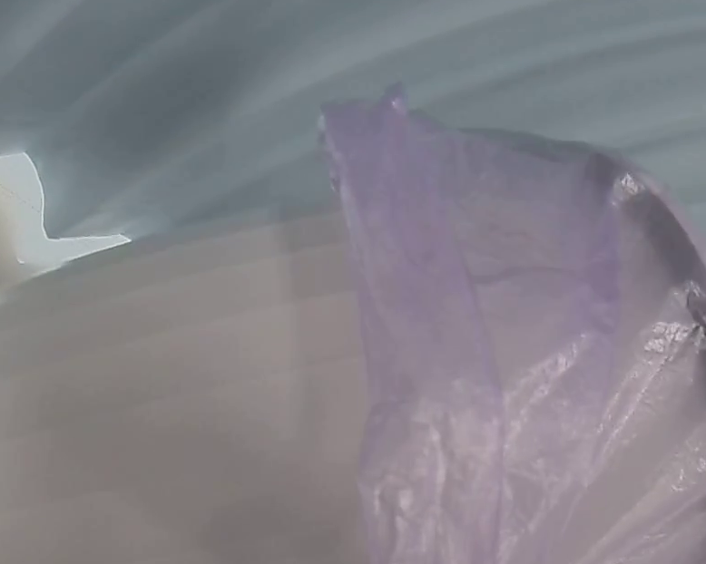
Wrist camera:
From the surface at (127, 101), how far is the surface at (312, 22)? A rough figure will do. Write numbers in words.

Two hundred twenty-eight millimetres.

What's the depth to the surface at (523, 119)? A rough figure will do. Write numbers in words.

Five hundred ninety millimetres.

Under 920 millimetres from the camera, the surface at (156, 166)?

Yes.

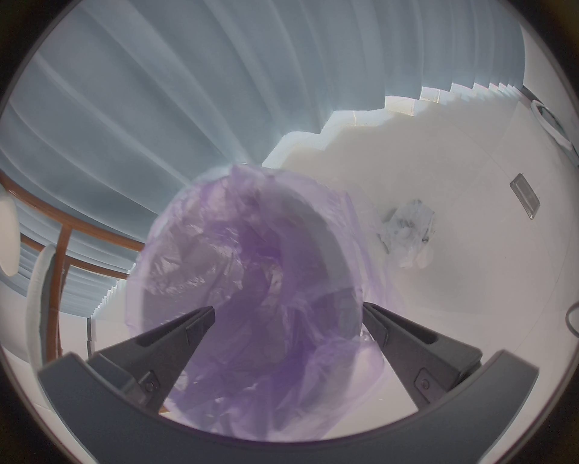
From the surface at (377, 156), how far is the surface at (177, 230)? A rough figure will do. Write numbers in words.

Four hundred forty-nine millimetres.

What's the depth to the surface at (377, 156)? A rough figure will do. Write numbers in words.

Three hundred forty-nine millimetres.

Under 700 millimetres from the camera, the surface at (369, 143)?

Yes.

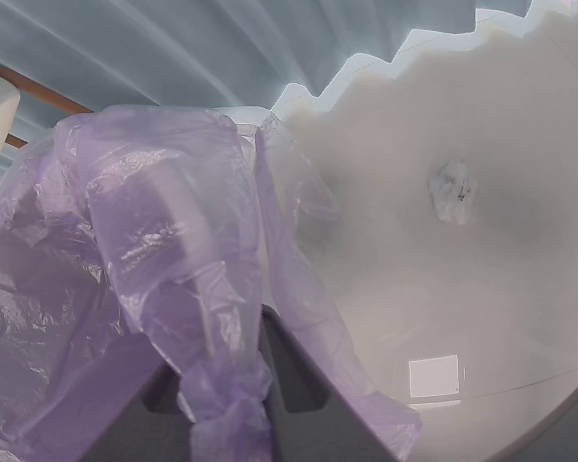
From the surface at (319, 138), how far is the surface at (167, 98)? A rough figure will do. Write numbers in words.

Four hundred forty millimetres.

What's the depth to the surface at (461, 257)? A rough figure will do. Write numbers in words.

Four hundred forty-eight millimetres.

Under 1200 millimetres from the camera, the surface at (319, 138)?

Yes.

